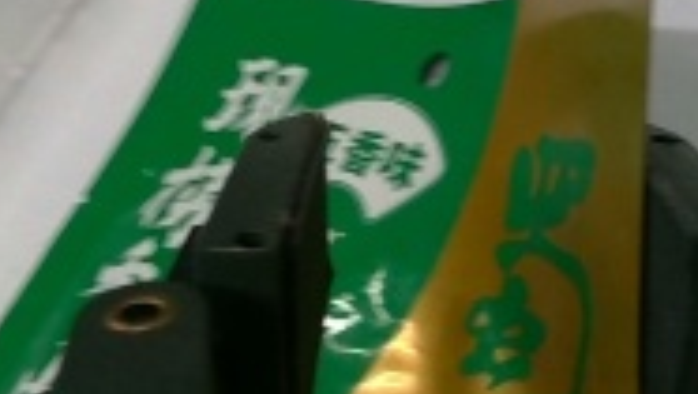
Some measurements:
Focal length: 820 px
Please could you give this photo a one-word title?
Packaging

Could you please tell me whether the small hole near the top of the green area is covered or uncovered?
The small hole is uncovered.

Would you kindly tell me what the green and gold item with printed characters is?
It looks like a product packet with Chinese writing on it.

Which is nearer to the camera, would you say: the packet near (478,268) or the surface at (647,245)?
the surface at (647,245)

